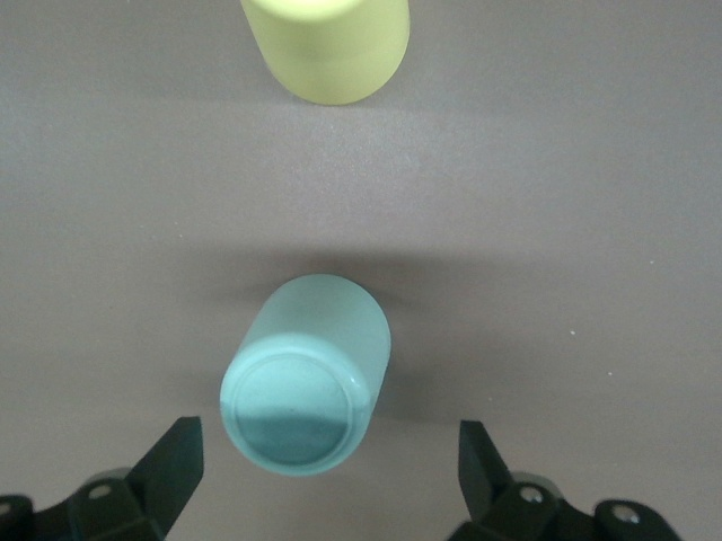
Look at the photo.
Q: how far away is the point at [628, 263] from the camera in this shot
A: 22.7 centimeters
Q: What is the direct line distance between the point at [129, 433] and the point at [24, 227]?
A: 12.9 centimeters
Q: Camera distance of the point at [413, 165]?
A: 22.4 centimeters
Q: I need to know: is the point at [79, 470] over 39 centimeters from the camera?
A: No
Q: Estimate the camera's range to the point at [129, 433].
A: 25.2 centimeters
Q: Which is at a greater distance from the camera, the point at [152, 516] or the point at [24, 227]?
A: The point at [24, 227]
